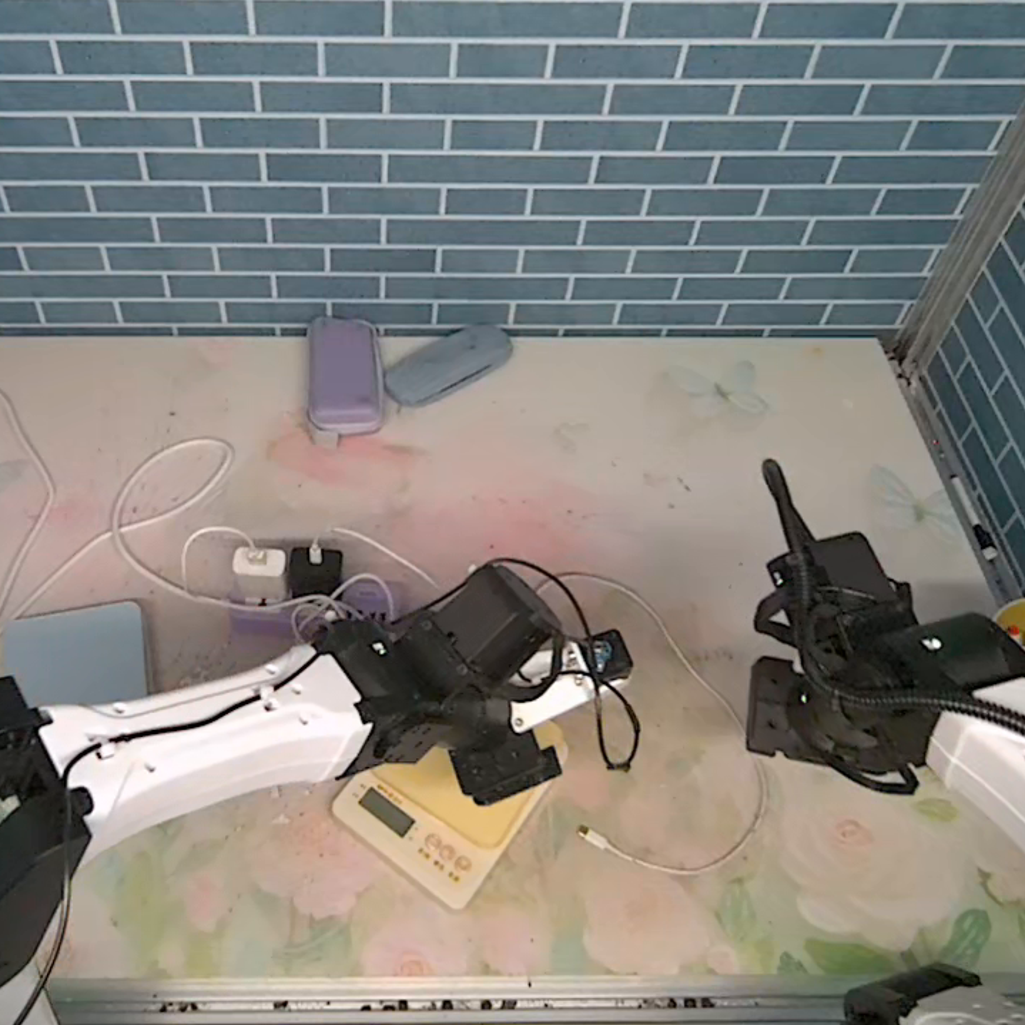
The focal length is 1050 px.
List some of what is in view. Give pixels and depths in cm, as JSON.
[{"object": "coiled white usb cable", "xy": [253, 550], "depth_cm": 92.3}, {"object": "black charger adapter", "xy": [308, 579], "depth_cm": 95.0}, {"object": "purple case", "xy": [345, 379], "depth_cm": 117.6}, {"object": "power strip white cord", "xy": [24, 589], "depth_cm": 101.7}, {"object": "grey blue case", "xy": [464, 358], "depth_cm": 119.8}]
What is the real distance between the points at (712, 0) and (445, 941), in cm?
83.6
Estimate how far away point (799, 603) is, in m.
0.671
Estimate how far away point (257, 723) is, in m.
0.535
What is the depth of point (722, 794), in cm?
89.8
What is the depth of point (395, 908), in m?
0.838
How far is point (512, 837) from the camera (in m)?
0.858
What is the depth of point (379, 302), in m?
1.225
